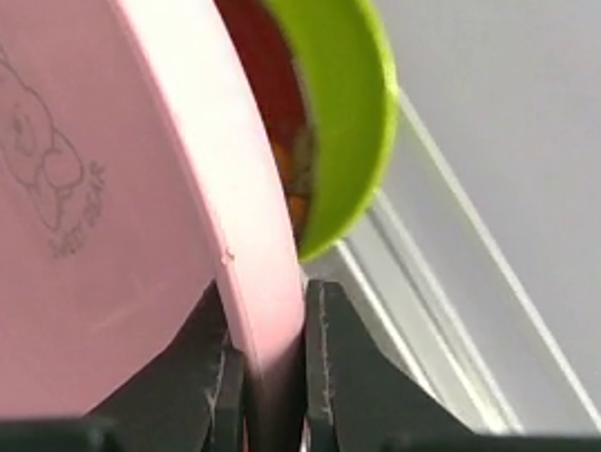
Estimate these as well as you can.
Tell which is farther away: pixel (351, 412) or pixel (521, 426).
Pixel (521, 426)
how far away is pixel (235, 184) from the camera in this shot
Roughly is fine. Spell it out.
One hundred nine millimetres
For the log: distance between pixel (521, 426) and pixel (108, 70)? Roughly is fine. Spell it out.
Four hundred sixty-seven millimetres
Looking at this photo, what's the depth of pixel (273, 289)? Roughly is fine. Spell it out.
One hundred fifteen millimetres
Of pixel (41, 104) and pixel (12, 240), which has the smaller depth?
Pixel (41, 104)
Compute the depth of pixel (108, 70) in camera coordinates. Roughly is fine. Spell it out.
One hundred fifty-three millimetres
